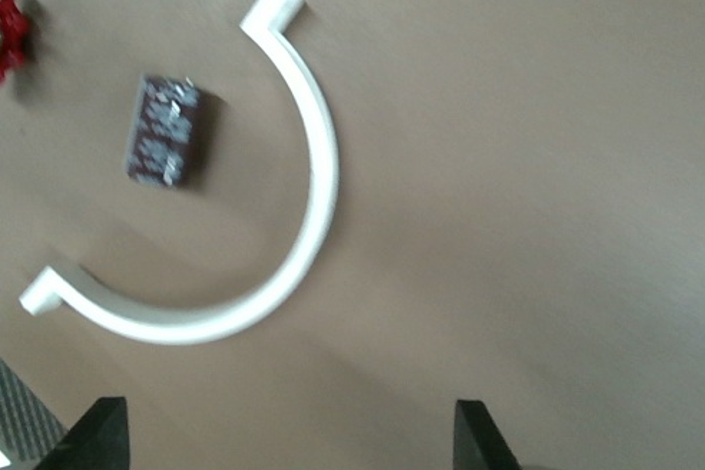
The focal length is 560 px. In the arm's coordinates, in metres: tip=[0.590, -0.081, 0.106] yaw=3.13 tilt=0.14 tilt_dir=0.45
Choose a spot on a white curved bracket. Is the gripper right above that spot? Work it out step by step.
White curved bracket: at (323, 194)
Spot straight below the gripper: (333, 312)
Gap right in the image ≈ -0.001 m
Gap up in the image ≈ 0.060 m
Image right, in the arm's axes = (cos(yaw), sin(yaw)) = (cos(3.13), sin(3.13)) = (-1.000, 0.012)
Image up, in the arm's axes = (-sin(yaw), cos(yaw)) = (-0.012, -1.000)
Move = gap right × image right + gap up × image up = -0.001 × (-1.000, 0.012) + 0.060 × (-0.012, -1.000) = (0.000, -0.060) m
New position = tip + move = (0.590, -0.081) + (0.000, -0.060) = (0.590, -0.141) m
Length of the move = √(0.000² + (-0.060)²) = 0.060 m
Lined up (within 0.02 m)? 0.060 ≥ 0.02, so no
